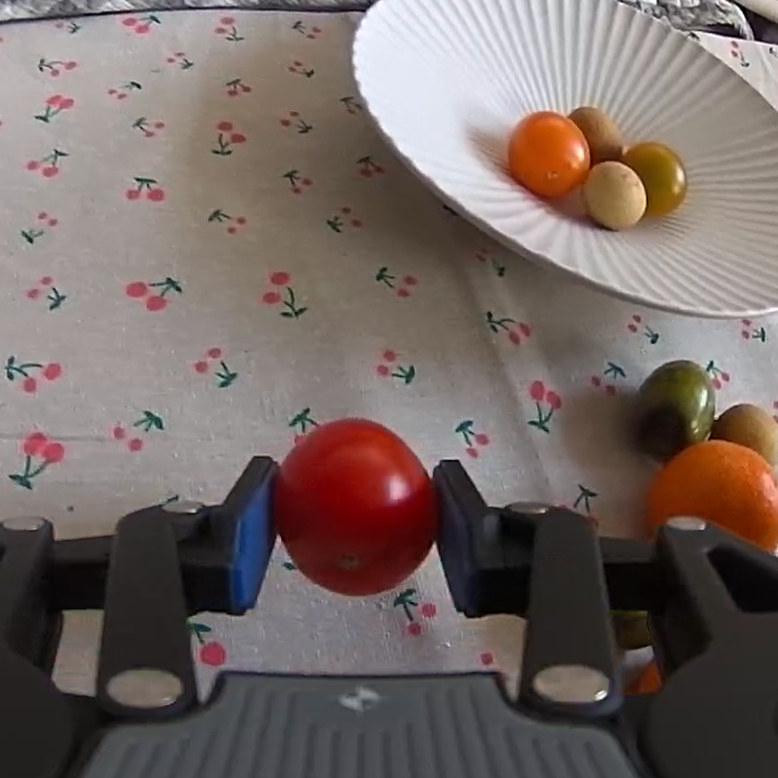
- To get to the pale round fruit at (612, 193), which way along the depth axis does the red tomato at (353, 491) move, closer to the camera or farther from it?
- Farther
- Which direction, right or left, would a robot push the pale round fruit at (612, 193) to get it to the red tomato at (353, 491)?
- Left
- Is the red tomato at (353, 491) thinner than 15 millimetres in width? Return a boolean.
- False
